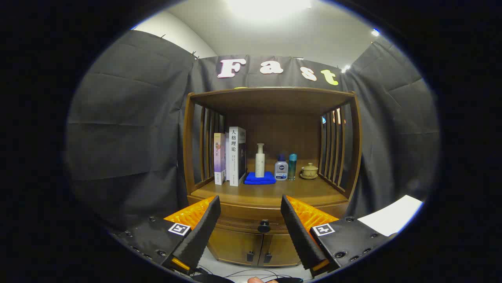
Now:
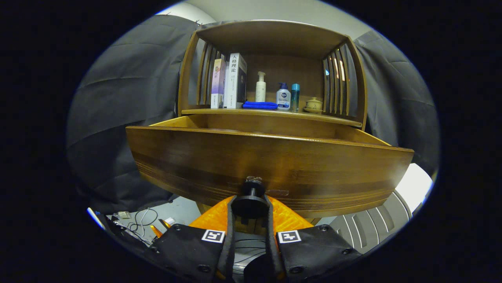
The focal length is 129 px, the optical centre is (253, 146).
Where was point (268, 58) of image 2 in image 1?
[265, 123]
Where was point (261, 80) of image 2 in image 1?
[260, 152]
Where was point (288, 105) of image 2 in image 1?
[285, 176]
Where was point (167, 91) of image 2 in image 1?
[170, 144]
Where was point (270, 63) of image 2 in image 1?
[267, 128]
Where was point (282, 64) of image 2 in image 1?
[278, 129]
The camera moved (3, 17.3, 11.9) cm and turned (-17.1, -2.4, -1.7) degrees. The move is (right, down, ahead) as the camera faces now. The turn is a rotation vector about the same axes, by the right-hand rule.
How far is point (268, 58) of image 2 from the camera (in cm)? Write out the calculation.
Same point in image 1: (265, 123)
Lens distortion: too large to triangulate
Depth ≈ 51.7 cm
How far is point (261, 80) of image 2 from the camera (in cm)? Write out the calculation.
Same point in image 1: (260, 152)
Lens distortion: too large to triangulate
Depth ≈ 49.7 cm
